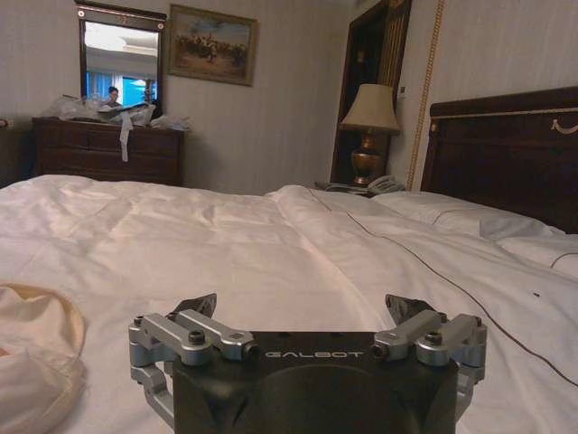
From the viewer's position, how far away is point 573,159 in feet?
4.361

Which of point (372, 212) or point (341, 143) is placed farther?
point (341, 143)

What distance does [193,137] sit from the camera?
141.80 inches

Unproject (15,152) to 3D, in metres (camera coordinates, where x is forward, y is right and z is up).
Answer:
(2.880, -2.206, 0.550)

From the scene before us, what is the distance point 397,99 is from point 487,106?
1.030 metres

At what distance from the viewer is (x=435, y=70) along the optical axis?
225.0 centimetres

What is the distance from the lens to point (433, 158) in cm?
213.6

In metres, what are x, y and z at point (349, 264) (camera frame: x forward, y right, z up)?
(0.780, 0.143, -0.099)

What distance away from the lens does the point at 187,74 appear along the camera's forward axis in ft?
11.299

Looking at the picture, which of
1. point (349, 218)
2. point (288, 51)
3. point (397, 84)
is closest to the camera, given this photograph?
point (349, 218)

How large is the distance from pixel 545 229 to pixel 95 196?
1.769 meters

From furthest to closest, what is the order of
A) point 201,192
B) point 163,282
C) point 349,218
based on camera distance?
point 201,192 > point 349,218 > point 163,282

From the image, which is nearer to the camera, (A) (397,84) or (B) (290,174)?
(A) (397,84)

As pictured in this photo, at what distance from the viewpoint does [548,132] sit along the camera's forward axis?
143.2cm

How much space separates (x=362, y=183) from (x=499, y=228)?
4.535 feet

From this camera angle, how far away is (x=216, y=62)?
11.404 ft

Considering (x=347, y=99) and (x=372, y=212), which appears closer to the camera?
(x=372, y=212)

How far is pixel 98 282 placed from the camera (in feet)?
2.208

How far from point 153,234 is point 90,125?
8.104 ft

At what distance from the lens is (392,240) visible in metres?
0.904

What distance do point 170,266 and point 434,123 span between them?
1.904 m

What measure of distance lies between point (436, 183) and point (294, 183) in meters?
2.011

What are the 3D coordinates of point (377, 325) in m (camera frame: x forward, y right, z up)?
(0.568, 0.151, -0.170)
